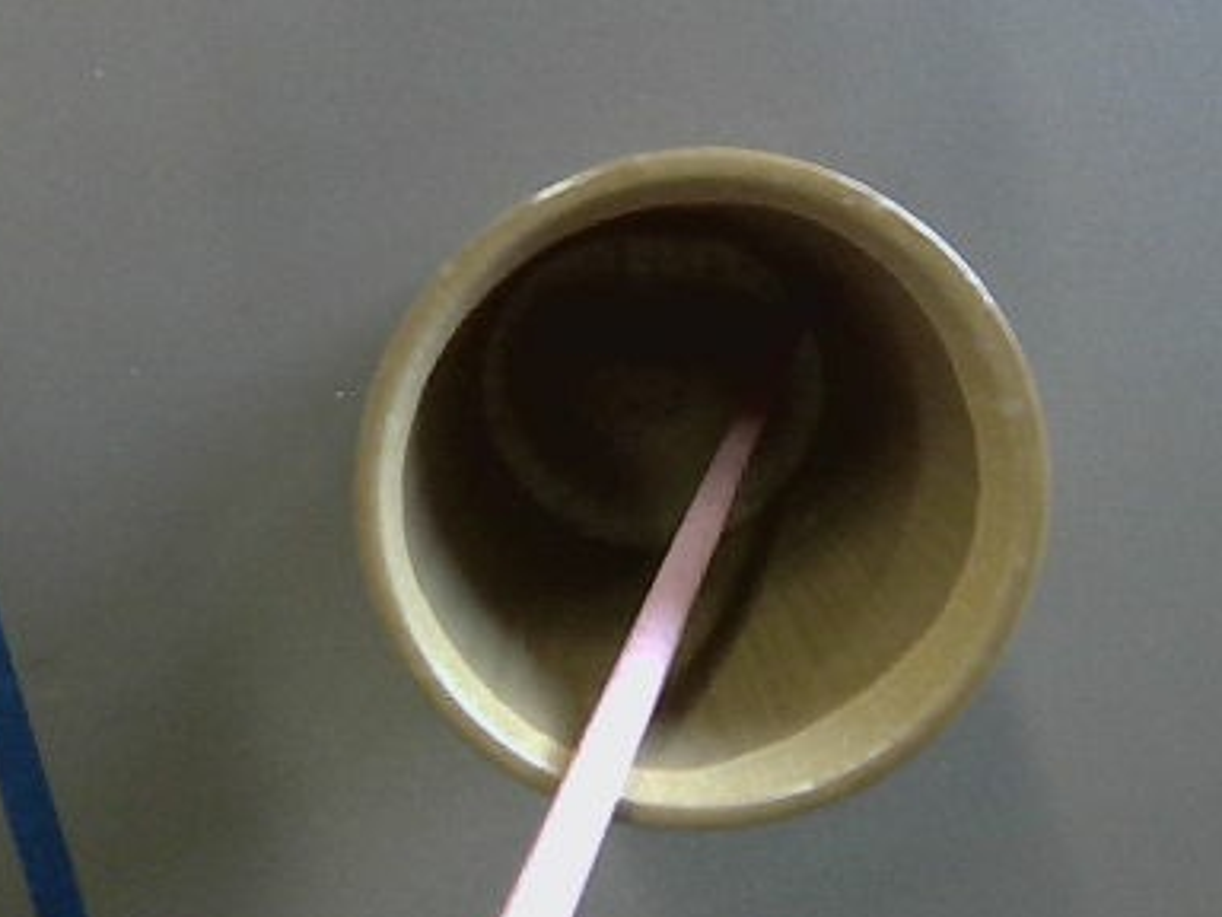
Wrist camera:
Grasp planning: width of the tan round holder? -> roughly 84 millimeters
Estimate the true distance between the pink chopstick at x=590, y=784 and the tan round holder at x=994, y=460. -> roughly 63 millimeters
How far away from the viewer does the tan round holder sit? -> roughly 183 millimeters
Give me the range from the camera to the pink chopstick. -> roughly 176 millimeters
